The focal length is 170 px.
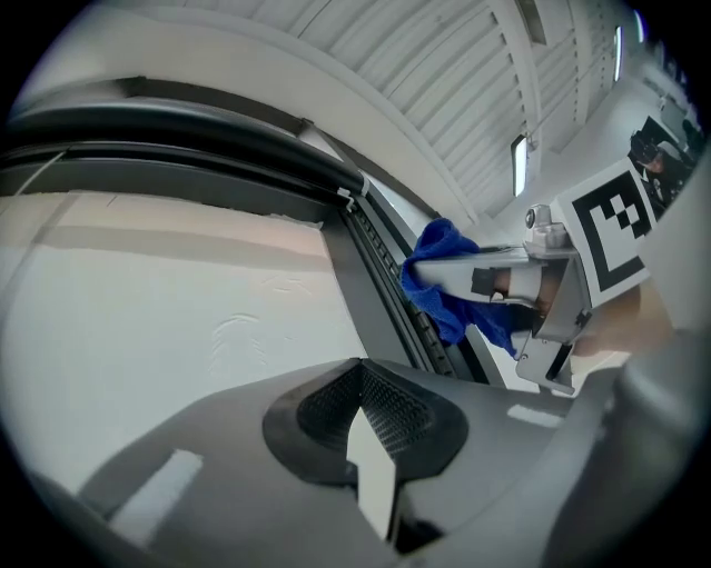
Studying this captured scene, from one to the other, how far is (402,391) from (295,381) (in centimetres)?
5.3

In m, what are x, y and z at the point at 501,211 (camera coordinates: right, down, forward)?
(2.719, -1.343, 2.398)

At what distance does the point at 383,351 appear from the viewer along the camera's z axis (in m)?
0.178

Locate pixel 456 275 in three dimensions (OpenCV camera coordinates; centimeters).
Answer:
(7.4, -0.6, 11.1)

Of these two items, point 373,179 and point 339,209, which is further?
point 373,179

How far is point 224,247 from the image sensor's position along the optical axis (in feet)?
0.529

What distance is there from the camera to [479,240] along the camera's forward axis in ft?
7.837

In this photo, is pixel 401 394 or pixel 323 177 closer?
pixel 401 394

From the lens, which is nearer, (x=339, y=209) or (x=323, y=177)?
(x=323, y=177)

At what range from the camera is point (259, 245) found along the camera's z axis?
0.638 ft

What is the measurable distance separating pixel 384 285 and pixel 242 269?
0.158 meters

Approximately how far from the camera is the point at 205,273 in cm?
13.4

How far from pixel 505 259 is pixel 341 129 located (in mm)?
1161

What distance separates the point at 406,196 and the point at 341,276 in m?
1.440

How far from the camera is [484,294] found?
0.097m

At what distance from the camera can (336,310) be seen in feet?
0.687

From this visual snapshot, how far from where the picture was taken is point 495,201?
235.3 centimetres

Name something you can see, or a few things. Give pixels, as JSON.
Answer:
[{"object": "pale pane", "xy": [165, 299]}]
